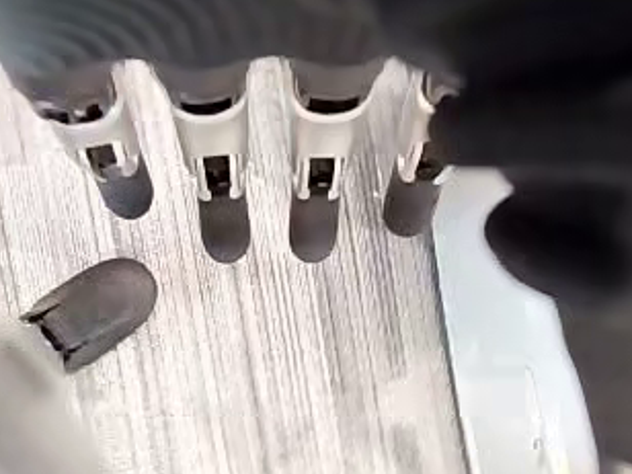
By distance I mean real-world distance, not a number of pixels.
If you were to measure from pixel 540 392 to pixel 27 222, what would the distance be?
1.321ft

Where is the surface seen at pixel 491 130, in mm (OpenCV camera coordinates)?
(17, -10, 66)

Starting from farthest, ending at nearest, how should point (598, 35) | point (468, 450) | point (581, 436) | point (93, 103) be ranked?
point (468, 450) > point (581, 436) > point (93, 103) > point (598, 35)

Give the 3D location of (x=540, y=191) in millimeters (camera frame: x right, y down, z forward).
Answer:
(23, -4, 70)

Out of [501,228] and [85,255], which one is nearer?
[501,228]

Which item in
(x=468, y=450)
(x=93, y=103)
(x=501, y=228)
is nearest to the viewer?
(x=501, y=228)

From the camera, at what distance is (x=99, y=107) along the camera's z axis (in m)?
0.112

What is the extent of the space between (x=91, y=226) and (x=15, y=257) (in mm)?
61

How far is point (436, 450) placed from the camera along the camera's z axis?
576 mm

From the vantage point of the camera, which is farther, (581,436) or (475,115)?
(581,436)

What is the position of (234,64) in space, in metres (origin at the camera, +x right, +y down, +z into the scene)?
(-0.010, -0.021, 0.085)

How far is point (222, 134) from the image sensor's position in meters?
0.130

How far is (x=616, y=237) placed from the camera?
0.211 ft

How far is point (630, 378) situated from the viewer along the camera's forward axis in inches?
2.94

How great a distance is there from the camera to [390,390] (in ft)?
1.868

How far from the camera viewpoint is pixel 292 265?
55.5cm

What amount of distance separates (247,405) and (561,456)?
0.246m

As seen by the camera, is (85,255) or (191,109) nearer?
(191,109)

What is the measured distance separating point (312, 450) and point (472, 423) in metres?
0.142

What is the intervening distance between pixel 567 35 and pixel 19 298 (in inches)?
18.93

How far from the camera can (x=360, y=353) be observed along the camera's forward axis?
22.20 inches

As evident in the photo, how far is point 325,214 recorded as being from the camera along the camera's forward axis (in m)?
0.162
